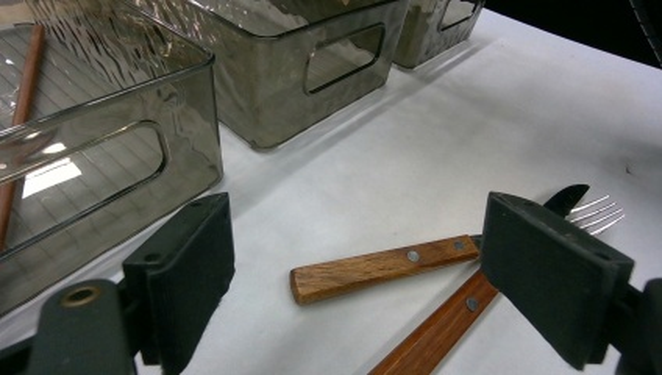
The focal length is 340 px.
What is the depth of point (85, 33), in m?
0.23
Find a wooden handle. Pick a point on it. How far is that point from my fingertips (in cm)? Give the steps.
Where the fingertips would meet: pixel (359, 210), depth ≈ 11.4 cm
Wooden handle: pixel (325, 280), depth ≈ 15.7 cm
Ahead = object depth - fingertip depth = 15.7 - 11.4 = 4.3 cm
Right of the fingertips ≈ -1.2 cm
Down from the fingertips ≈ 3.5 cm
Total distance = √(ahead² + right² + down²) = √(4.3² + (-1.2)² + 3.5²) = 5.7 cm
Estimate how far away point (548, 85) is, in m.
0.35
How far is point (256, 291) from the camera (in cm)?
15.8
